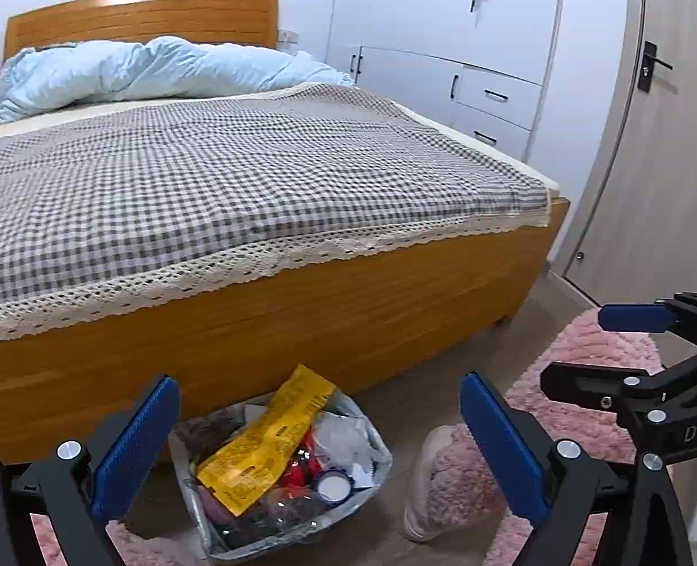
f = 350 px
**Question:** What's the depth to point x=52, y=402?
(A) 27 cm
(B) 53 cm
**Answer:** A

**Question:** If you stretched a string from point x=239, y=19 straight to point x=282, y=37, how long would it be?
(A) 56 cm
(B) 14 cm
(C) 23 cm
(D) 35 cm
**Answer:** D

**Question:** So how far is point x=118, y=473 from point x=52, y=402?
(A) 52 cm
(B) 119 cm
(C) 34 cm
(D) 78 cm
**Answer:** C

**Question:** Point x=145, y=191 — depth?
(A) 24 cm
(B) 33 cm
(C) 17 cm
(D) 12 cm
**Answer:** B

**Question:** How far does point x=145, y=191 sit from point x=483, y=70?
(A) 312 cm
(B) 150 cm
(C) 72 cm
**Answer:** B

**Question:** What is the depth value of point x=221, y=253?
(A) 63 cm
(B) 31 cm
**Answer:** B

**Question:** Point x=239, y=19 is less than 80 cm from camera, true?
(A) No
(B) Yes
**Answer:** A

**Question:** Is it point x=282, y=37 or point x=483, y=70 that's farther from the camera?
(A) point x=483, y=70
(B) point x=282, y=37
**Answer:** B

